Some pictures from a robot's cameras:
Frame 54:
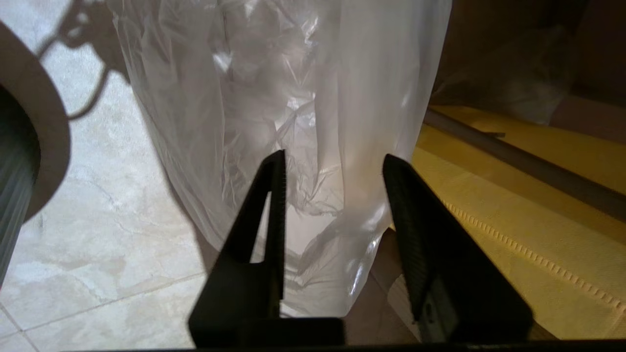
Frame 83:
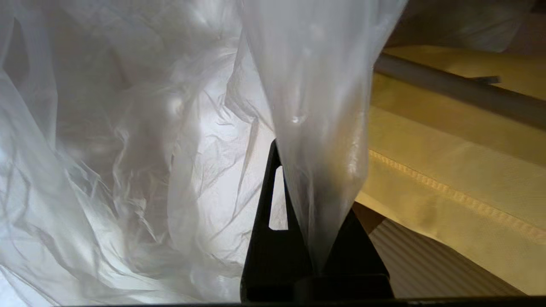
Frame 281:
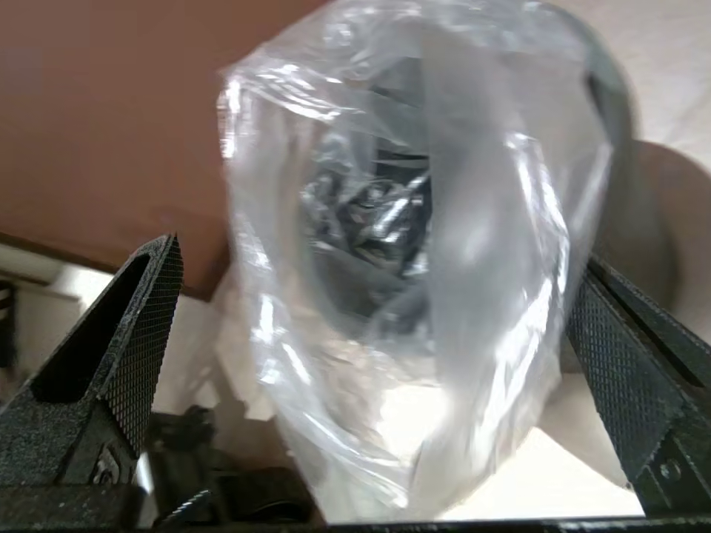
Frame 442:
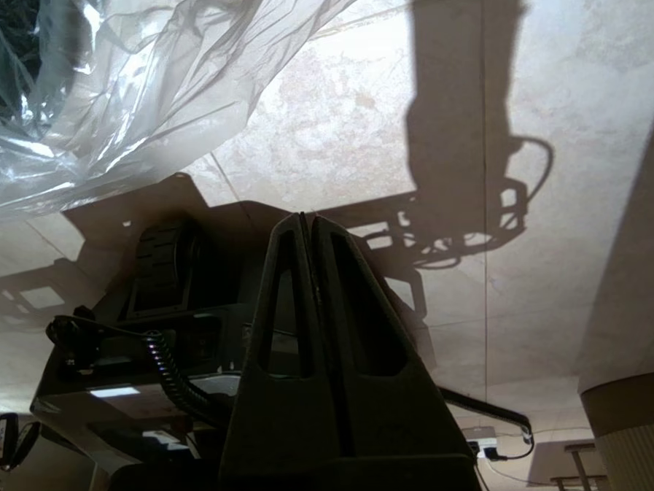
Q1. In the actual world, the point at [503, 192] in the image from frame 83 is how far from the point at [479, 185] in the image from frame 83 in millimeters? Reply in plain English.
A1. Roughly 14 millimetres in a straight line.

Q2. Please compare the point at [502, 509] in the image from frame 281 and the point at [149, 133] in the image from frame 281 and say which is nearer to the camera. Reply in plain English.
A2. The point at [502, 509] in the image from frame 281, it seems.

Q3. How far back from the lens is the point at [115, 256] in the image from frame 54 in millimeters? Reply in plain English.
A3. I'd say 411 millimetres.

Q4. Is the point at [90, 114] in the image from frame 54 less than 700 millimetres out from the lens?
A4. yes

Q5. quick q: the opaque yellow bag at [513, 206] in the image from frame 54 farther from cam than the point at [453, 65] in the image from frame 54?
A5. no

